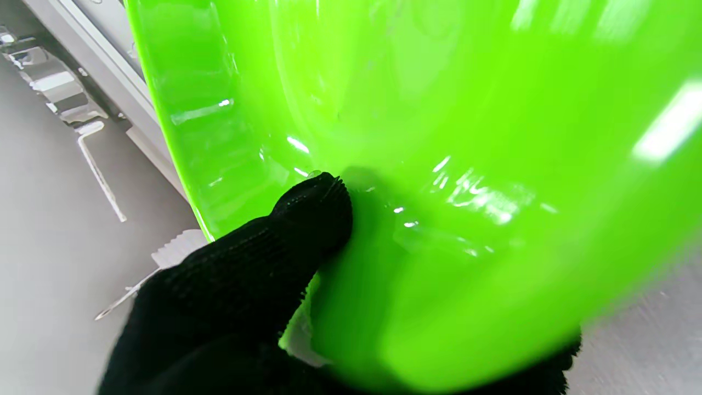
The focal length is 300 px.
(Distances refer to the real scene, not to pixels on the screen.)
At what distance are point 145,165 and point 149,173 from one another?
1.1cm

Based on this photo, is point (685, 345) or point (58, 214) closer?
point (685, 345)

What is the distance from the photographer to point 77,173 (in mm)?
344

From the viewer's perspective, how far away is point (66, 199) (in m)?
0.33

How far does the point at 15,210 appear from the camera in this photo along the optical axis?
31.1cm

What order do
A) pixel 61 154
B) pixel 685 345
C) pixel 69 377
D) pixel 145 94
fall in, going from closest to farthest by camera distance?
pixel 685 345 < pixel 69 377 < pixel 61 154 < pixel 145 94

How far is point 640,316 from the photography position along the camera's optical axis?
11.6 cm

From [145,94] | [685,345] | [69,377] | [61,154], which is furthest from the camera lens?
[145,94]

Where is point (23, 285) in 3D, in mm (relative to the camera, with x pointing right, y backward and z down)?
(-325, -300, 76)

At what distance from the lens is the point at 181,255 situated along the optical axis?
36.5 cm

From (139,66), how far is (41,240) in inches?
9.69

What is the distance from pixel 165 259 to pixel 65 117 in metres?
0.20

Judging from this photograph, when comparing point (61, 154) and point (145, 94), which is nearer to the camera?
point (61, 154)

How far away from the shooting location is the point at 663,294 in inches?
4.06

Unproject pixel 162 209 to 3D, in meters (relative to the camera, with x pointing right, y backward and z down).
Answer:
(-0.225, -0.374, -0.001)

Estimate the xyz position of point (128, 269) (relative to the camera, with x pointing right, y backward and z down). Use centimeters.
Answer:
(-24.7, -34.3, 6.8)

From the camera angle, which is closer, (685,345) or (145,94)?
(685,345)

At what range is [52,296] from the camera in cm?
30.8

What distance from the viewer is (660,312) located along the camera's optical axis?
108 mm

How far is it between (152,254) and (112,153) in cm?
13.4

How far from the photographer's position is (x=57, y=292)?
31.0 cm

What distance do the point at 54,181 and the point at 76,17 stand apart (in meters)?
0.22

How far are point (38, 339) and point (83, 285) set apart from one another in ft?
0.20
